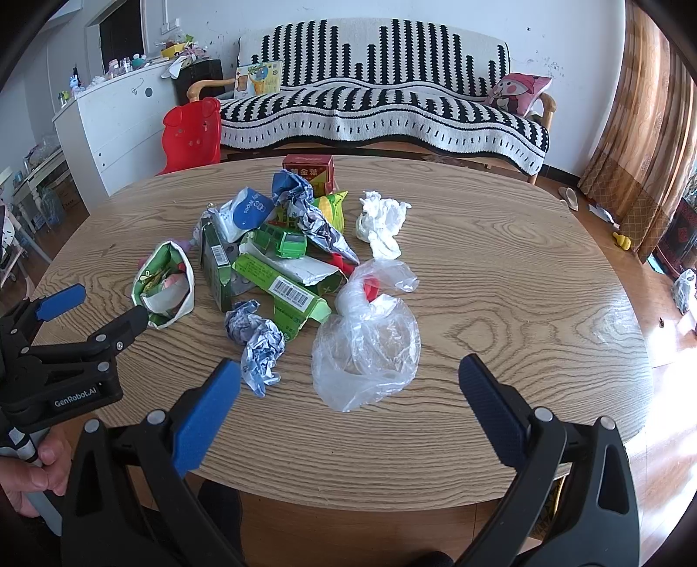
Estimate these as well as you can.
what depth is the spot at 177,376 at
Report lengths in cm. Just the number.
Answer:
19.8
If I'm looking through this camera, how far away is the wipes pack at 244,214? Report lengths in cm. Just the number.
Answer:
27.2
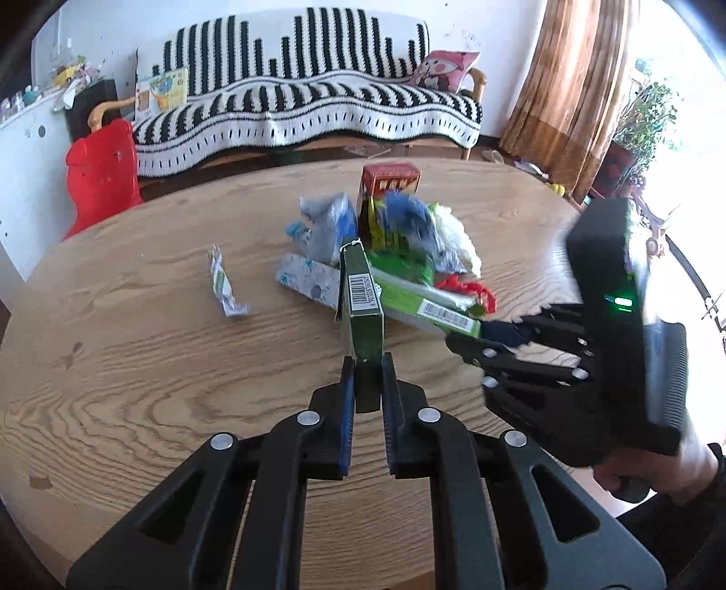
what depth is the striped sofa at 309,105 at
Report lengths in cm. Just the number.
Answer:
77.8
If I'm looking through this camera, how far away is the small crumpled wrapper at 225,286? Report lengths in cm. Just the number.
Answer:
23.9
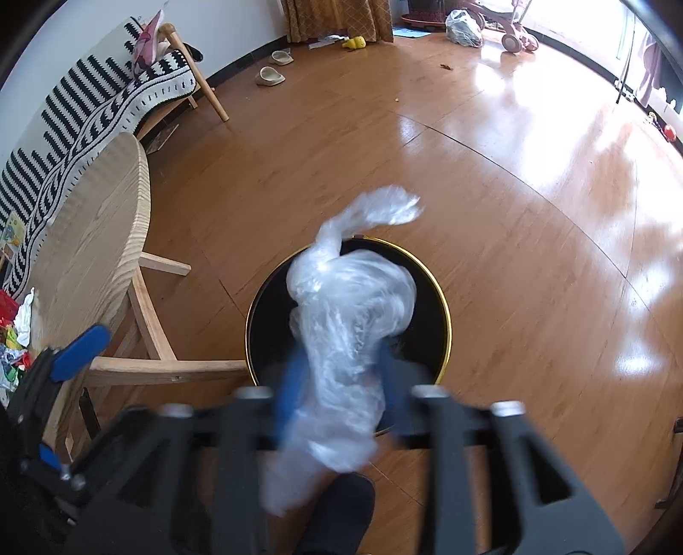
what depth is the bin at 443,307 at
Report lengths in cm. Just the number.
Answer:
27.4
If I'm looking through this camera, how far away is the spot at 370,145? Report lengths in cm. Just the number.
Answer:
73.1
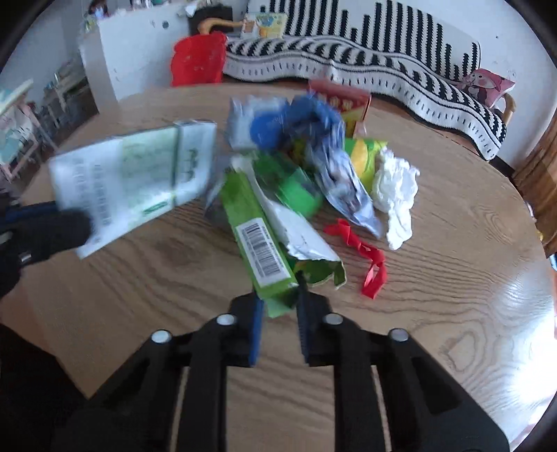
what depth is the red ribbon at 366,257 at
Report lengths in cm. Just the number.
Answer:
15.6
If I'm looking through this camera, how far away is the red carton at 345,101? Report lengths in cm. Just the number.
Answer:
15.1
